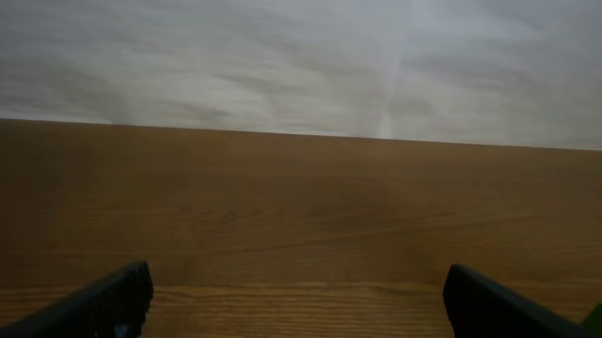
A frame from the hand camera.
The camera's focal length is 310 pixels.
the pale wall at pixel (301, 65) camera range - 57.4 cm.
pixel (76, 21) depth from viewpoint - 49.7 cm.
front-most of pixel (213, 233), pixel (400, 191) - Pixel (213, 233).
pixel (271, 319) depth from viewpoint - 27.3 cm.
